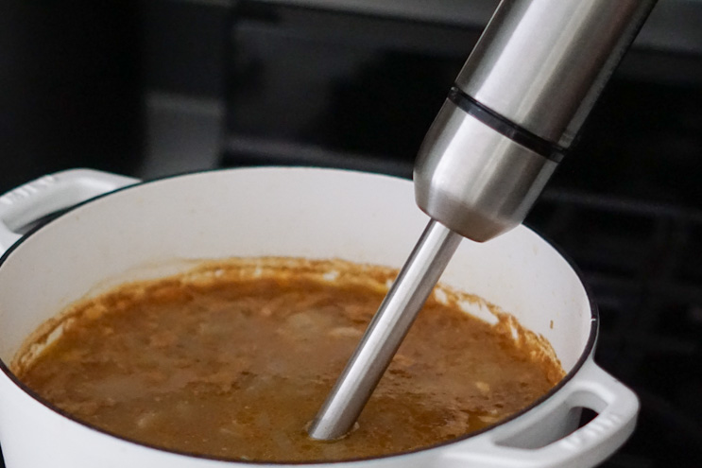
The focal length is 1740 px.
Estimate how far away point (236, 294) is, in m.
0.946
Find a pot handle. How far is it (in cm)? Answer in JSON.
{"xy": [557, 452], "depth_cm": 66.1}
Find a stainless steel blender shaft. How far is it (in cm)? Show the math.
Location: (385, 333)
Opposite edges: (321, 438), (446, 229)
Size in the image = sqrt((446 - 321)^2 + (438 - 229)^2) = 244 px
True size: about 10.3 cm
Distance from the camera = focal length * true size / size in the image = 1740 * 10.3 / 244 = 73.5 cm
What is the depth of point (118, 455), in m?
0.668
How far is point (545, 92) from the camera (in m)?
0.669
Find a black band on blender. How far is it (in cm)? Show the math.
Location: (505, 126)
Opposite edges: (449, 95), (563, 158)
Size in the image = sqrt((563 - 449)^2 + (158 - 95)^2) = 130 px
True size: about 5.1 cm
Distance from the camera = focal length * true size / size in the image = 1740 * 5.1 / 130 = 68.3 cm
